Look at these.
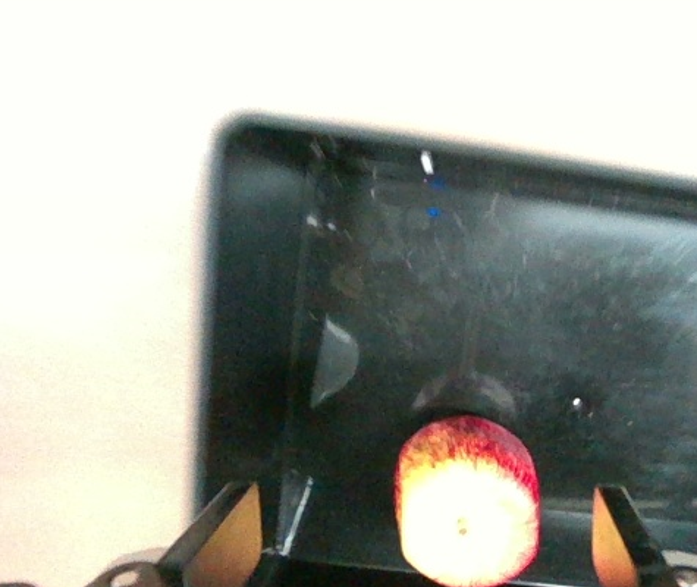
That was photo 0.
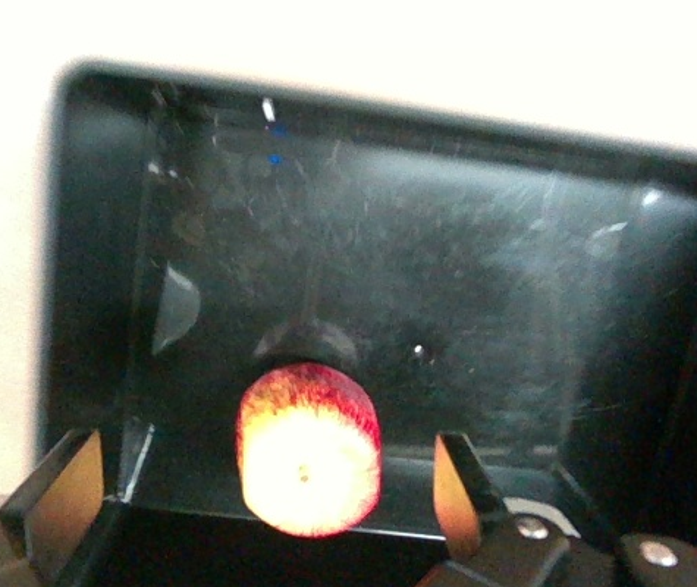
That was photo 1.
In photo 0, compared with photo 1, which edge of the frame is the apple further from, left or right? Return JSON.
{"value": "left"}
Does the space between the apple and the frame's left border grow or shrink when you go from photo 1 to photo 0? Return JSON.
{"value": "grow"}
